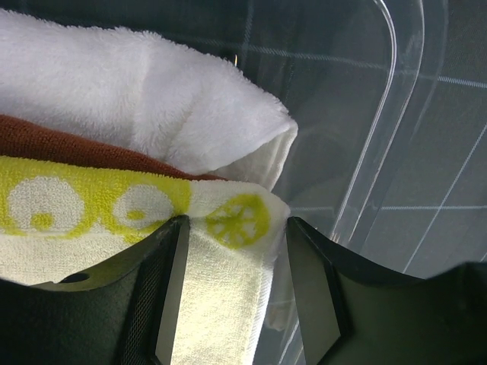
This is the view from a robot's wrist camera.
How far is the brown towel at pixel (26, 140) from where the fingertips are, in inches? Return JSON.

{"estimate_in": 3.9}

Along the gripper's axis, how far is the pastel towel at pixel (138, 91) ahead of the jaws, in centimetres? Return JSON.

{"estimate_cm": 3.7}

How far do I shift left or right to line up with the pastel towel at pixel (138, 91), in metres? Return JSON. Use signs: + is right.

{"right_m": -0.044}

